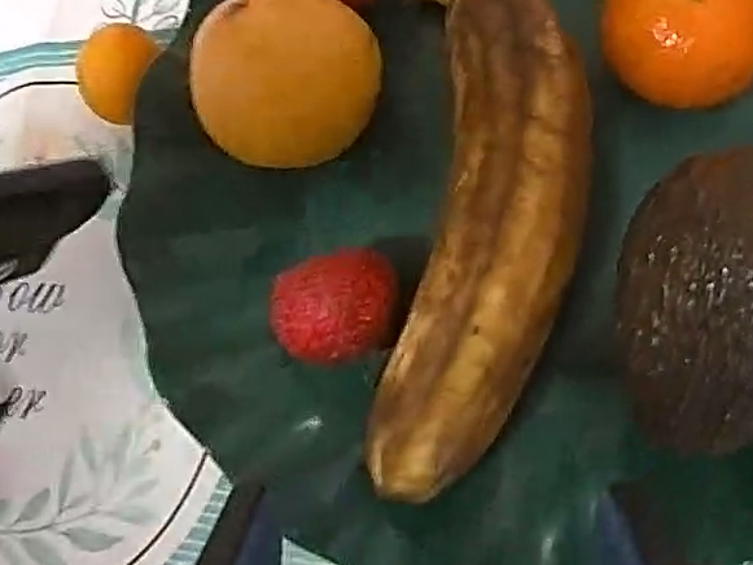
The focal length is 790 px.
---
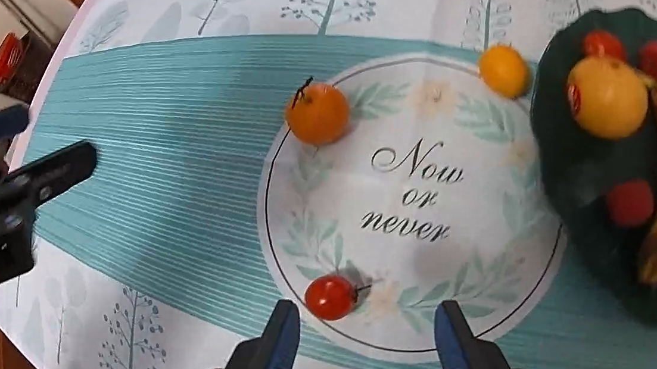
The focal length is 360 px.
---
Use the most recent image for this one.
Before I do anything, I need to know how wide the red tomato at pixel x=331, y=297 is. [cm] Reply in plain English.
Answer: The span of the red tomato at pixel x=331, y=297 from edge to edge is 2.9 centimetres.
